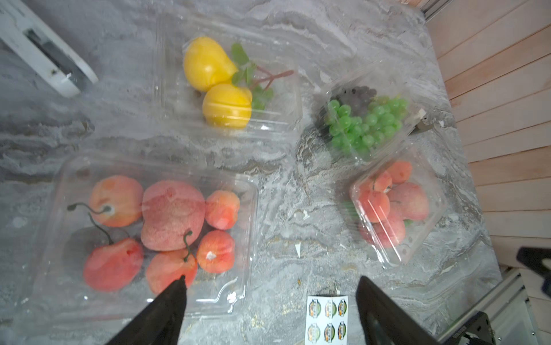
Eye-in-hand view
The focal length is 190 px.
Prompt: sideways and vertical correction to aim the gripper at the sticker sheet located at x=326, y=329, in centimeters?
Response: 8.0 centimeters to the right, 22.3 centimeters down

Prompt: Along the gripper's pointing direction, how far is the fingertip plane from the sticker sheet, in centimeters?
Response: 9.3 centimeters

